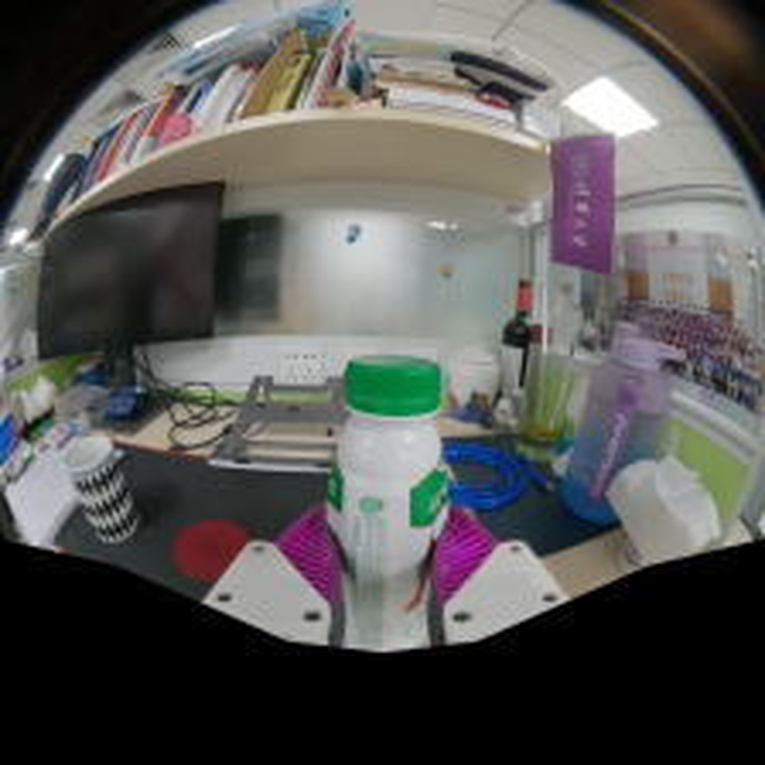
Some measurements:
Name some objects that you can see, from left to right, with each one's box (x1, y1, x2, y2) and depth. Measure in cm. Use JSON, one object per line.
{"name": "red round coaster", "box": [174, 519, 249, 584], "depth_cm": 21.2}
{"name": "blue cable coil", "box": [444, 444, 553, 512], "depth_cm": 37.0}
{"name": "dark wine bottle", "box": [502, 280, 529, 396], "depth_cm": 54.4}
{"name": "purple flag", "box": [550, 137, 615, 273], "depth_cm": 23.7}

